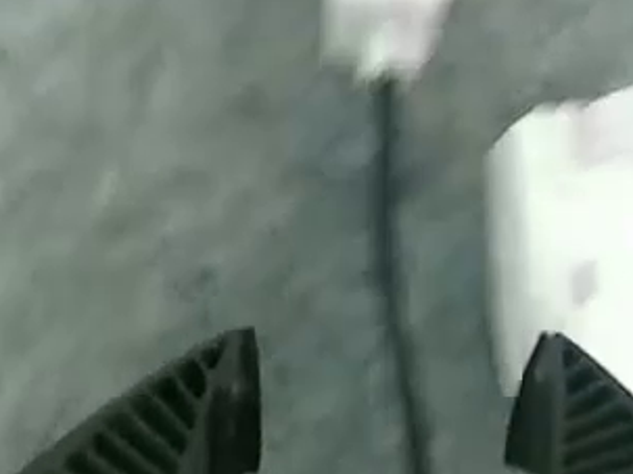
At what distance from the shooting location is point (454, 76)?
0.576 ft

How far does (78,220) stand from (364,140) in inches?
2.06

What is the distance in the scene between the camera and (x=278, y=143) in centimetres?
16.8

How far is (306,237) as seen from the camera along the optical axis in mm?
165

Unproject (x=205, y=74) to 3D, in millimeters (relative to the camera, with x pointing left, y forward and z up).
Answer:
(20, 170, 30)

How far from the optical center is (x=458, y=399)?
162mm

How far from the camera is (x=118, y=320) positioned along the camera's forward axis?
0.158m

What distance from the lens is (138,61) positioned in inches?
6.65

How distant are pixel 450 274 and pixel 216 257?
1.61 inches

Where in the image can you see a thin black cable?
(387, 239)

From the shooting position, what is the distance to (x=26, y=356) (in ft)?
0.509

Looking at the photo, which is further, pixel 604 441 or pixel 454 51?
pixel 454 51

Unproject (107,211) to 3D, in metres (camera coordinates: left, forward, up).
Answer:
(0.036, 0.162, 0.004)

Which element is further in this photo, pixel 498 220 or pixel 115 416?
pixel 498 220

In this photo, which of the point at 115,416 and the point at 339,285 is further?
the point at 339,285

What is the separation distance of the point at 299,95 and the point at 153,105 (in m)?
0.026

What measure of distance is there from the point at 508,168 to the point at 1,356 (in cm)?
9.0

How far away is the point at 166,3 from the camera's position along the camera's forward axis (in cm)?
17.2
